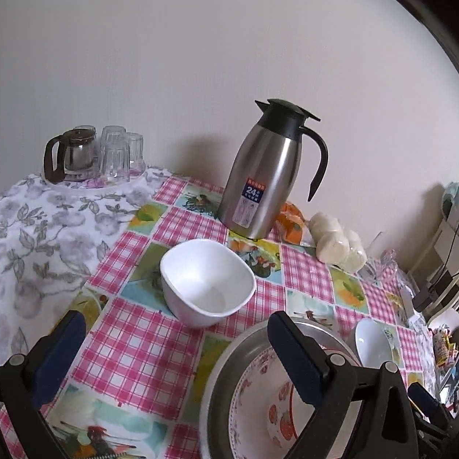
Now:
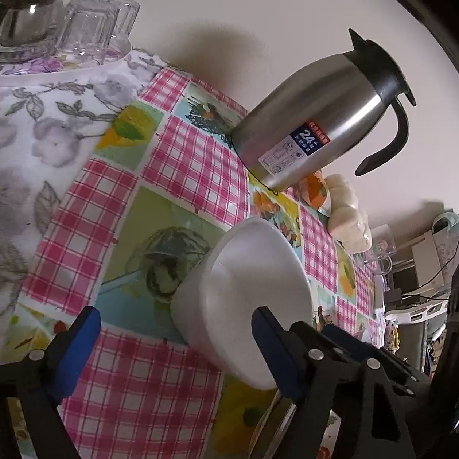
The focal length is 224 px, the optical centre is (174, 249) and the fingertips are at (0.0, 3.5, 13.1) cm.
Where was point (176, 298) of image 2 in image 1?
[163, 287]
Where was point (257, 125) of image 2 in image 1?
[226, 197]
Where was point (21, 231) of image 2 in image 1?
[89, 259]
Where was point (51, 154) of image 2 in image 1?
[105, 229]
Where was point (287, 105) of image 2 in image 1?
[239, 174]
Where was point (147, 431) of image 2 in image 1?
[141, 365]
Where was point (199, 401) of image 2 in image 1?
[182, 353]
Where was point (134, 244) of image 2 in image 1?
[146, 267]
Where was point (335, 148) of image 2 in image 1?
[279, 189]
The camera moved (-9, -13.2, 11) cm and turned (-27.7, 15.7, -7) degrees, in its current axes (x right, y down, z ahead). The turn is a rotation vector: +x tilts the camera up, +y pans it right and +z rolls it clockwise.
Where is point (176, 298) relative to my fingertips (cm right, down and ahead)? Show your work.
Match in image 1: (163, 287)
Lens distortion: small
With the camera's turn undone = (163, 287) rotated by (27.7, -15.7, 7) degrees = (98, 168)
Shift in y = 168 - 298 = -130 px
Pixels from centre = 168 - 249 = -81 px
Depth = (focal length · move down - pixels from centre · move ahead) / shift = (224 · (-13.2) - (-81) · 11) / (-130) = (-2956.8 - (-891)) / (-130) = -2065.8 / (-130) = 15.9 cm
Right of the camera = (x - centre x) · depth / focal length = (176 - 174) · 15.9 / 224 = 0.1 cm
Down from the camera = (y - centre y) · depth / focal length = (298 - 249) · 15.9 / 224 = 3.5 cm
From the fingertips = (right, down, depth) - fingertips = (0.1, 3.5, 15.9) - (0.0, 3.5, 13.1) = (0.1, 0.0, 2.8) cm
If I closed now, would that point be between the fingertips? no
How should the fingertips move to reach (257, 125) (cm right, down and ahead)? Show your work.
Match in image 1: (226, 197)
Lens distortion: too large to triangulate
Depth by eye ≈ 24.2 cm
Right of the camera ≈ 10.7 cm
Down from the camera ≈ -16.0 cm
From the fingertips = (right, down, depth) - fingertips = (10.7, -16.0, 24.2) - (0.0, 3.5, 13.1) = (10.7, -19.5, 11.1) cm
If I closed now, would that point be between the fingertips? no
